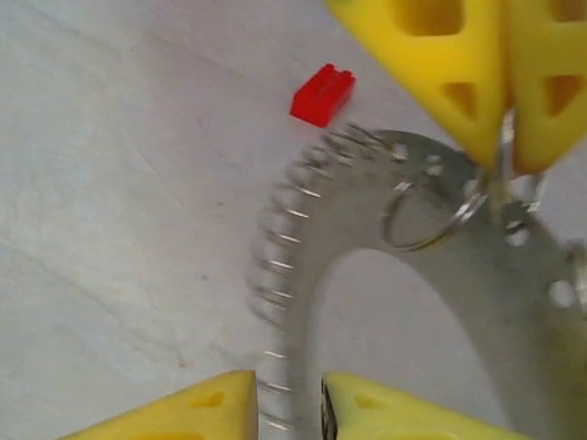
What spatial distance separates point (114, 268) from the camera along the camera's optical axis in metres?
0.287

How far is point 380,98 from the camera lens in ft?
1.569

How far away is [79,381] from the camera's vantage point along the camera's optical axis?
0.239 m

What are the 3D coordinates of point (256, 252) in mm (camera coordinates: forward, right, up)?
(316, -22, -19)

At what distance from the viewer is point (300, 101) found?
1.373 feet

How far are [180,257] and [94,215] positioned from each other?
58mm

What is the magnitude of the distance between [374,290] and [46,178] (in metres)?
0.208

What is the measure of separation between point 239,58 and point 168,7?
112mm

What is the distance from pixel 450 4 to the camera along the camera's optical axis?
0.072m

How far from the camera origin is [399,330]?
296 mm

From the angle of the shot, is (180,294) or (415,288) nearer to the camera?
(180,294)

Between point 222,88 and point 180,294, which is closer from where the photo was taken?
point 180,294

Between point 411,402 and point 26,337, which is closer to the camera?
point 411,402

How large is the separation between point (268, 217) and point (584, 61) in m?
0.283

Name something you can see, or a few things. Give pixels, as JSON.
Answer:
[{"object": "keys", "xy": [286, 278]}]

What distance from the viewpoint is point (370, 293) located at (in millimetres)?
312

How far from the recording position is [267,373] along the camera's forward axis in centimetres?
26.2

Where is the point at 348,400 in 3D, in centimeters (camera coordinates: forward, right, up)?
(7.9, 0.8, -2.6)
